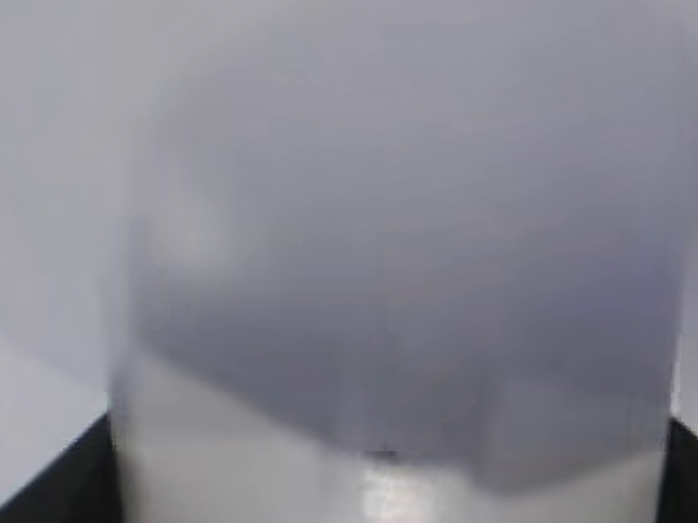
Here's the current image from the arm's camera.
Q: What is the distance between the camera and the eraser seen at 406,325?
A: Approx. 10 centimetres
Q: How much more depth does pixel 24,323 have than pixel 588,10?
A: Approx. 9 centimetres
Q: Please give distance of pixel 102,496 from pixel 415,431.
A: Approx. 3 centimetres
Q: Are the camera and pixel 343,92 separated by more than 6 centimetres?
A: Yes
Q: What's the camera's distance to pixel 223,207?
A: Approx. 10 centimetres
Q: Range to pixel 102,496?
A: Approx. 10 centimetres
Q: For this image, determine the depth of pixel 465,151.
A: Approx. 10 centimetres
